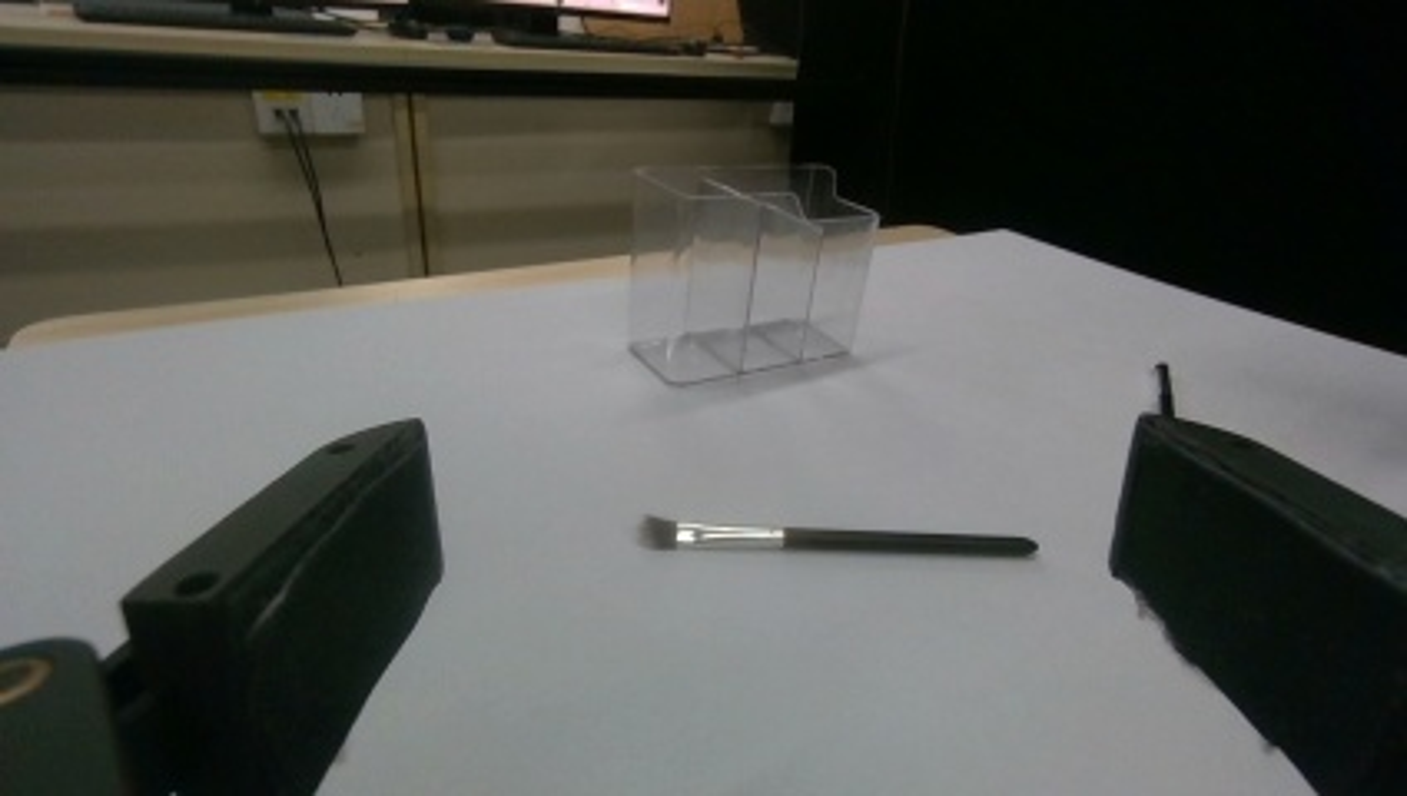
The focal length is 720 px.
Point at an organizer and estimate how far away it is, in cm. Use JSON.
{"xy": [754, 243], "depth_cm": 35.9}
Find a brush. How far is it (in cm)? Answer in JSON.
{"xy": [665, 535], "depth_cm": 27.7}
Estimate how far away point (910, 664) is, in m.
0.231
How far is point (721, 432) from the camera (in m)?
0.347
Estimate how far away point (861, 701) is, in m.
0.217
